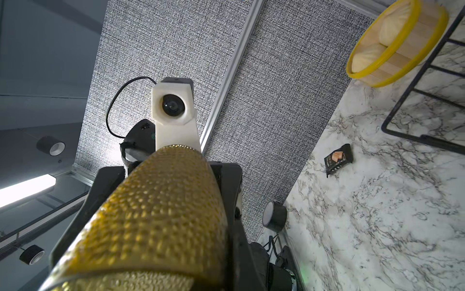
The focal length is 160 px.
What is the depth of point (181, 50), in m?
0.651
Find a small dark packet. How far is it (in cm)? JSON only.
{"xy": [341, 157], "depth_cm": 41.5}
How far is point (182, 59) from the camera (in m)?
0.658
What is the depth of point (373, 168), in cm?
33.8
